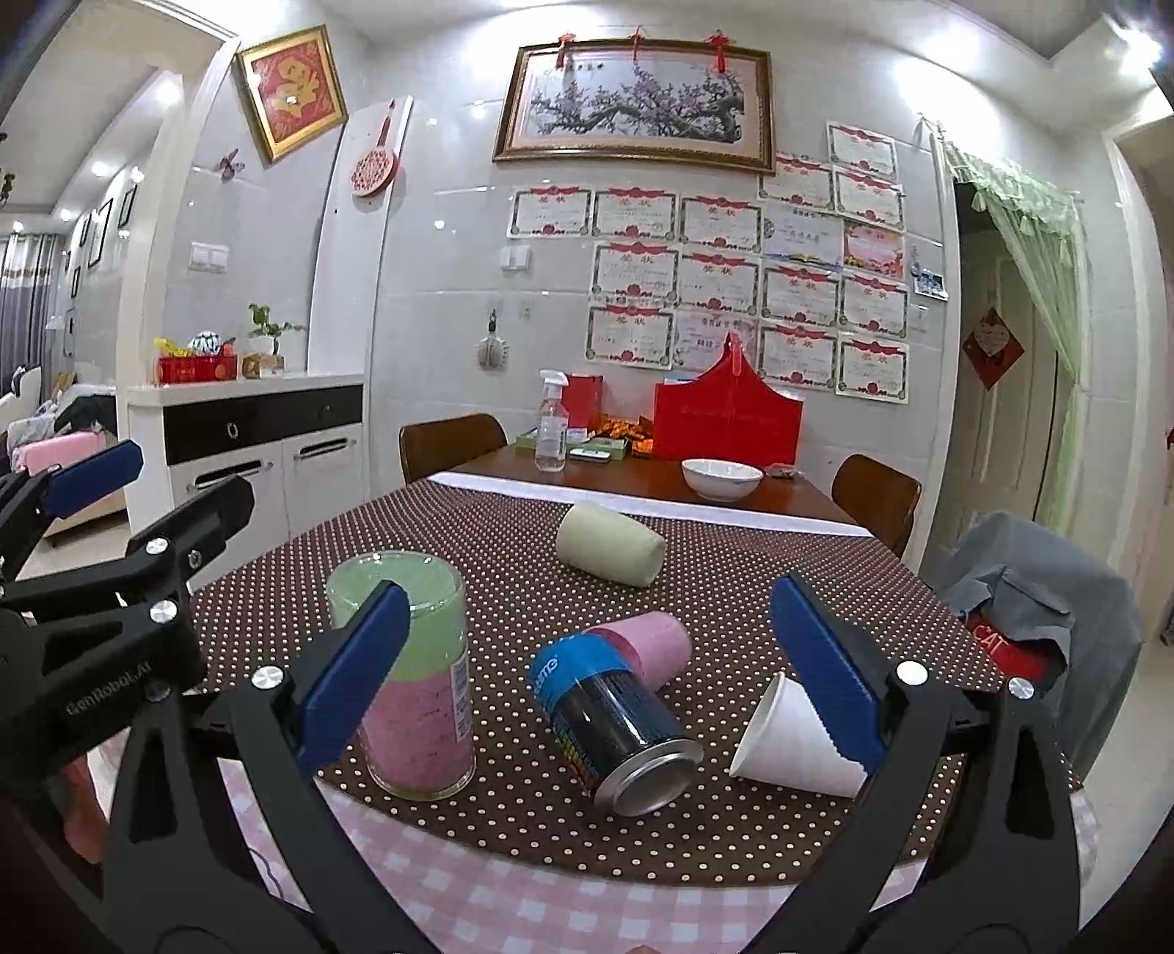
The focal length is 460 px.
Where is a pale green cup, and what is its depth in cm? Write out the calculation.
Pixel: (610, 544)
Opposite edges: (559, 526), (661, 566)
Apparent size = √((661 − 559)² + (566 − 526)²) = 110 px
True size ≈ 11.9 cm
Depth = focal length × true size / apparent size = 460 × 11.9 / 110 = 49.8 cm
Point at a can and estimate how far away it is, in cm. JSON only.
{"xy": [613, 723], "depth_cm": 20.2}
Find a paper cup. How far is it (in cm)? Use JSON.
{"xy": [797, 742], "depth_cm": 19.1}
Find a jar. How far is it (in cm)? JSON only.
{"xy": [412, 679], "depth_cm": 17.3}
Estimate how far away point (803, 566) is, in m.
0.556
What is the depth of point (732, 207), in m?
1.254
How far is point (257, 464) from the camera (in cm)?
106.2
